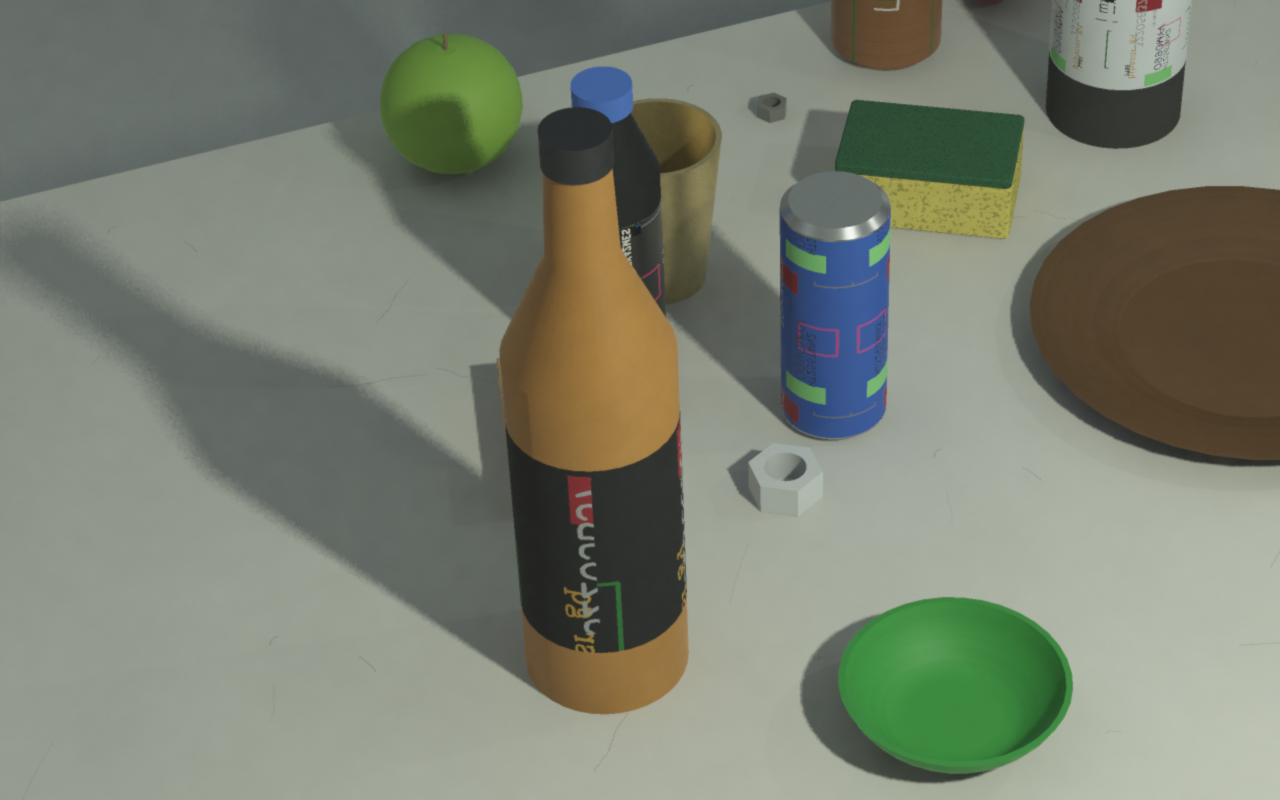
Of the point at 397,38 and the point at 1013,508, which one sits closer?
the point at 1013,508

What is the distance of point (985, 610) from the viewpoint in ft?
4.562

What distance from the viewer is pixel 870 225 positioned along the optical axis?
1437 mm

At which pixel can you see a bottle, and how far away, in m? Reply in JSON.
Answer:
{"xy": [594, 446], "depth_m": 1.278}

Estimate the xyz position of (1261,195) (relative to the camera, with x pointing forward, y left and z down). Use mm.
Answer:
(1632, -334, -110)

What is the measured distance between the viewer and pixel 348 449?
5.017 feet

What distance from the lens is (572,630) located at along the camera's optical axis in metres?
1.353

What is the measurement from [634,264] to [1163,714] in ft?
1.137

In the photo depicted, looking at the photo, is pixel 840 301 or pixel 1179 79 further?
pixel 1179 79

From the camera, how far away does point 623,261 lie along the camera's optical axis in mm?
1258

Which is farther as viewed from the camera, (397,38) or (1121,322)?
(397,38)

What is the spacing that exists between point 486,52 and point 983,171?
28.1 cm

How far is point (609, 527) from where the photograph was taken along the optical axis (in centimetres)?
130.9

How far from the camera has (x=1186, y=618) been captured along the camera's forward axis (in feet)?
4.653

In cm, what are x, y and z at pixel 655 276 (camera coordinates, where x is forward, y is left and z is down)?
(152.8, -0.8, -6.2)

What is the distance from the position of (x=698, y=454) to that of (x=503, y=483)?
9.8 cm

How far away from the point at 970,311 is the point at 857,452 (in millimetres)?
126

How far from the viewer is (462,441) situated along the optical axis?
1.530 m
